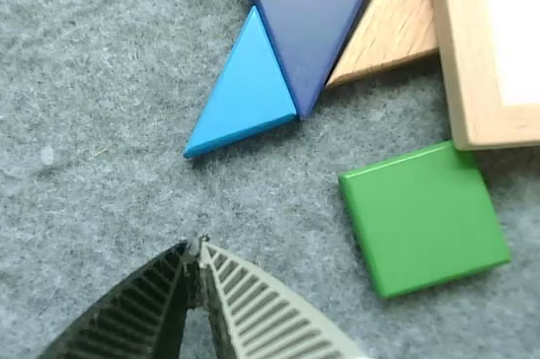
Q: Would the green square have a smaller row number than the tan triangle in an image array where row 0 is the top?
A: no
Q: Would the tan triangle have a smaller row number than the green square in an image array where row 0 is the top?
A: yes
